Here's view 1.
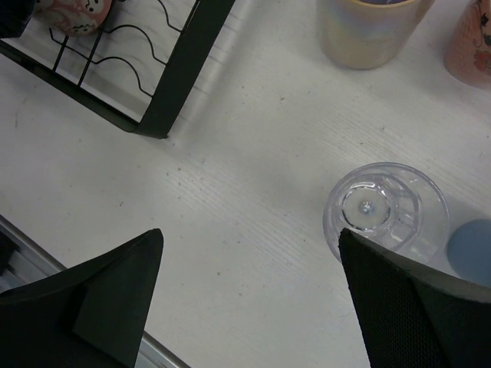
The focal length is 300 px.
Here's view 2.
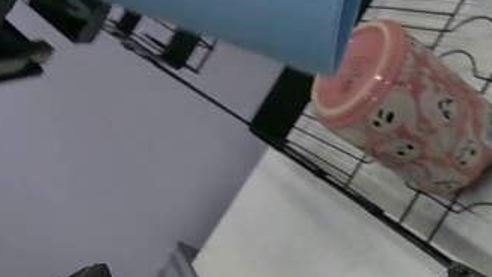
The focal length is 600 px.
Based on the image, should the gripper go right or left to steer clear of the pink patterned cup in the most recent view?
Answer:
left
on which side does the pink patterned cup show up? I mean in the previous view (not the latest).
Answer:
left
